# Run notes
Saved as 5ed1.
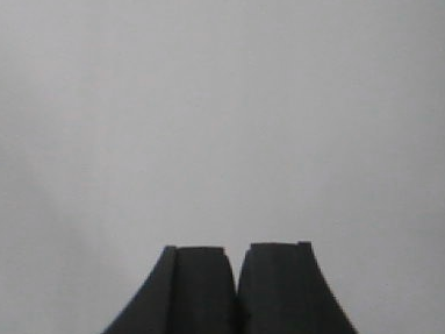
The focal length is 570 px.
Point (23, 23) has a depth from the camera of 523 mm.
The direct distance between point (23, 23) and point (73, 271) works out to 256 mm.
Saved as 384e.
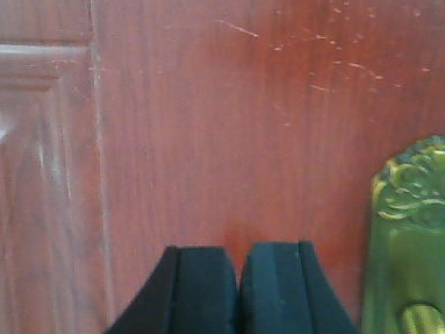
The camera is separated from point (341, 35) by 256 mm.
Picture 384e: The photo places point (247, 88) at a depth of 269 mm.
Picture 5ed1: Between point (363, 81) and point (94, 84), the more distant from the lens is point (94, 84).
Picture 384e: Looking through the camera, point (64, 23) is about 262 mm away.
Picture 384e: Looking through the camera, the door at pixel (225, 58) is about 264 mm away.
